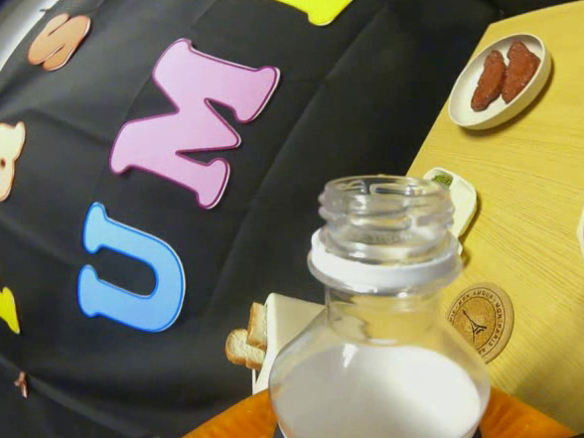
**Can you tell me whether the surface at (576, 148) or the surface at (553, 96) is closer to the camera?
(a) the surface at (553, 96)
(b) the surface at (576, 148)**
b

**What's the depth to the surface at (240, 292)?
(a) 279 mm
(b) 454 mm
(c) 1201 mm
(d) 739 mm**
d

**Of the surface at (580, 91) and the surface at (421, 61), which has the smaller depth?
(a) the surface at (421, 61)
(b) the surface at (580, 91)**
b

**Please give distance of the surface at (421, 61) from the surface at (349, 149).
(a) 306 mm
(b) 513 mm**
a

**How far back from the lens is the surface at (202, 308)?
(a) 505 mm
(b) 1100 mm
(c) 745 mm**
c

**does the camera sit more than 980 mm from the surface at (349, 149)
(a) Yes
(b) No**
b

